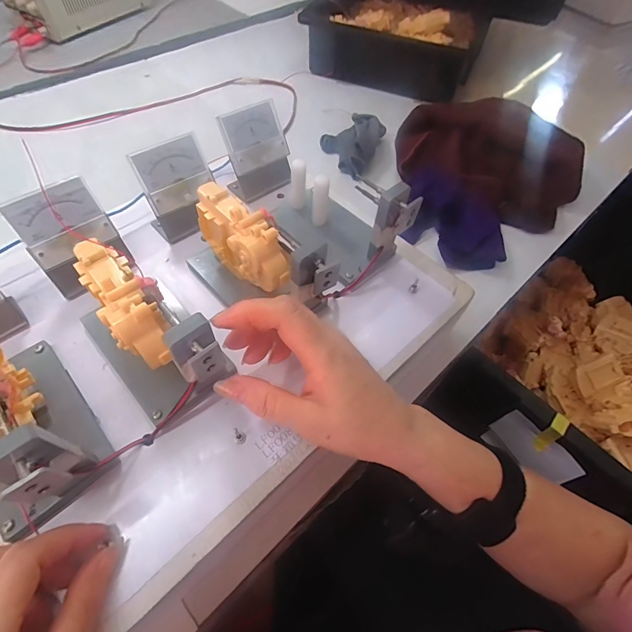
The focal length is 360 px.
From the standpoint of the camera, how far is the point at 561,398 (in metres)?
0.602

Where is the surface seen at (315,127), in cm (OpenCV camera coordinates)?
(0.0, -31.5, 61.0)

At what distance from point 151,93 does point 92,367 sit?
60.4 cm

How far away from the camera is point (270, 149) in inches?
15.10

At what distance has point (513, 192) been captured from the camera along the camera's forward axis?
1.669ft

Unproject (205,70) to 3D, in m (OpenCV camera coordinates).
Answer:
(-0.213, -0.474, 0.703)

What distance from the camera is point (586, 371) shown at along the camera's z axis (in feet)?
1.926

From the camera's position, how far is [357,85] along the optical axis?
68.0 centimetres

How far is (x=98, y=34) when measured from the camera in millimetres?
753

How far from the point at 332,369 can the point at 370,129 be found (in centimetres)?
44.2

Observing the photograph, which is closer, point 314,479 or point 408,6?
point 314,479

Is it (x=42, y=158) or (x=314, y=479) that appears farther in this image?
(x=42, y=158)

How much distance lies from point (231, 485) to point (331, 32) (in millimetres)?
743

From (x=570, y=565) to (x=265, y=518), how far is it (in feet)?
0.749

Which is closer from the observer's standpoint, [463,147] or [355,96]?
[463,147]

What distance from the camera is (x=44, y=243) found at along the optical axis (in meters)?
0.287

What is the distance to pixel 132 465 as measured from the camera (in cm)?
24.7

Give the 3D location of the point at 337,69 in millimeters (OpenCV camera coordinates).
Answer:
(40, -460, 680)

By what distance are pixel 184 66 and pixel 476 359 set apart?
73.8 cm

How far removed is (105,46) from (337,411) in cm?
90.6

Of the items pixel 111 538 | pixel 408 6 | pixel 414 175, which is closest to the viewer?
pixel 111 538

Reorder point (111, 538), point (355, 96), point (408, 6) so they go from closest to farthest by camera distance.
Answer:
point (111, 538), point (355, 96), point (408, 6)

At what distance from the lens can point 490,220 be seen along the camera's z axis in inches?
18.43
